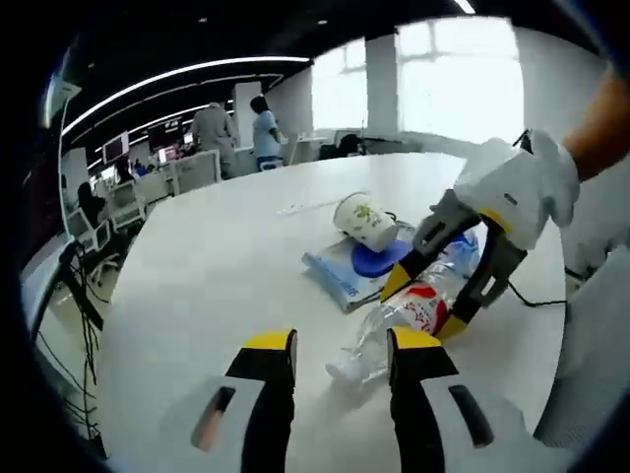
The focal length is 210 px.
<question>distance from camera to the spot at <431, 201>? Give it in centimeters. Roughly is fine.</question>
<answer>Maybe 54 cm.</answer>
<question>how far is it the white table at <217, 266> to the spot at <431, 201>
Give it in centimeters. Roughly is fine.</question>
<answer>It's about 55 cm.</answer>
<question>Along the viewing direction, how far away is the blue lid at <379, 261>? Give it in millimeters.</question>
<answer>Maybe 296 mm.</answer>
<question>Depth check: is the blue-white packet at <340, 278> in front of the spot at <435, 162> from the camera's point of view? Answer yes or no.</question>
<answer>yes</answer>
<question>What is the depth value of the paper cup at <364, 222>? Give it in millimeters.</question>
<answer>The depth is 289 mm.</answer>
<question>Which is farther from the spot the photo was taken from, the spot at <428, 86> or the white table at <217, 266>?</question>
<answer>I'd go with the spot at <428, 86>.</answer>
